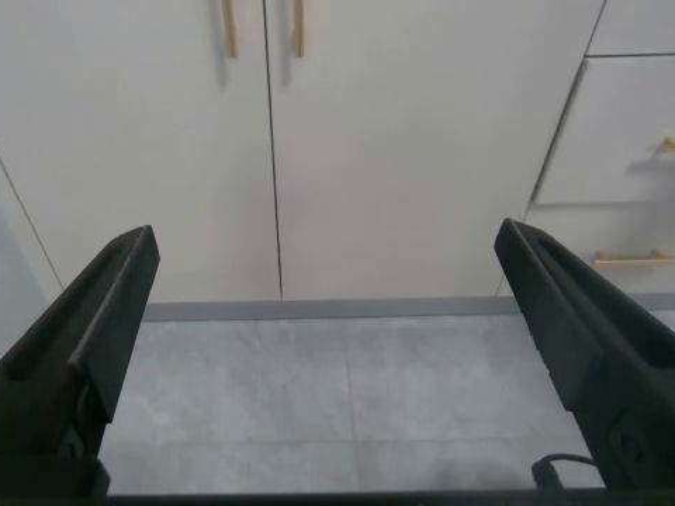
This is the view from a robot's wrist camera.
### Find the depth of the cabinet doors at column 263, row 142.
26.8 inches

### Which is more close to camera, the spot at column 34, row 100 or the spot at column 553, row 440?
the spot at column 34, row 100

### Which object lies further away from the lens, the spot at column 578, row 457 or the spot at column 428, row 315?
the spot at column 428, row 315

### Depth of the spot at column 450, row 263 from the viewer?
34.9 inches

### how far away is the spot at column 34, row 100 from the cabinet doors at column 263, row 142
12.6 inches

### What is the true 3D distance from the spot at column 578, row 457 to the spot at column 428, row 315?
15.0 inches

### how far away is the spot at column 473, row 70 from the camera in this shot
25.4 inches

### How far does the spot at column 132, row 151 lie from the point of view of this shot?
26.1 inches

